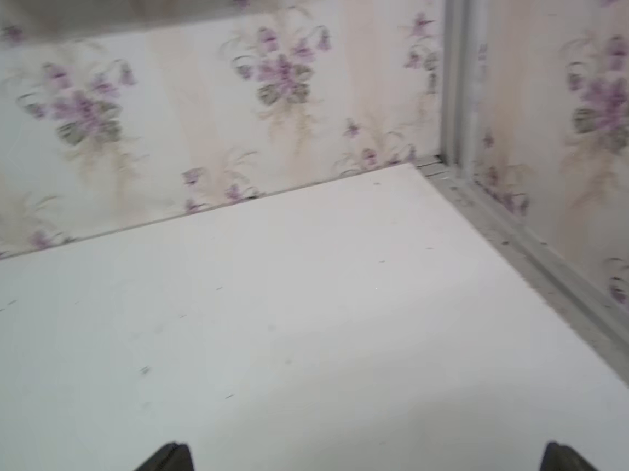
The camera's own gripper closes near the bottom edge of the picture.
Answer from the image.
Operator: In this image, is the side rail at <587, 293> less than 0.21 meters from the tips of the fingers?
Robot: no
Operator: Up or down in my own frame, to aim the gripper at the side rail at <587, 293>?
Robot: down
